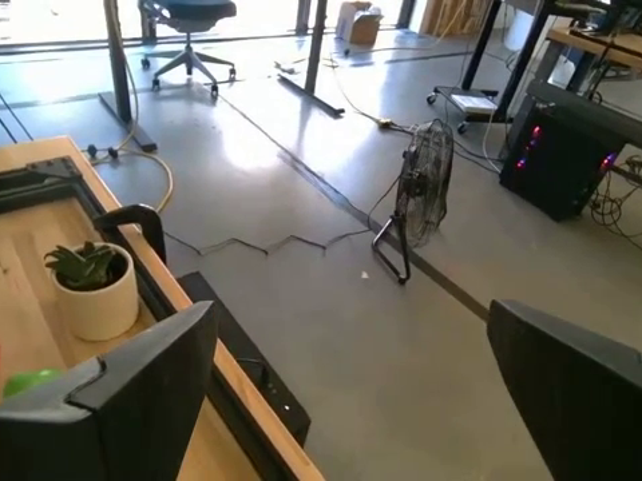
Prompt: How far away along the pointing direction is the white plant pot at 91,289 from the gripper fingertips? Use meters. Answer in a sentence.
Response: Moving straight along its axis, the tool tip reaches the level of the white plant pot at 91,289 after 0.288 meters.

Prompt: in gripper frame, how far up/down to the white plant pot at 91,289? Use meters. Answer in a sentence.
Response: The up/down move of the end effector in its own frame that lines it up with the white plant pot at 91,289 is 0.140 meters down.

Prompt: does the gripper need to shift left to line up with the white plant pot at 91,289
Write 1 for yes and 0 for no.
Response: 1

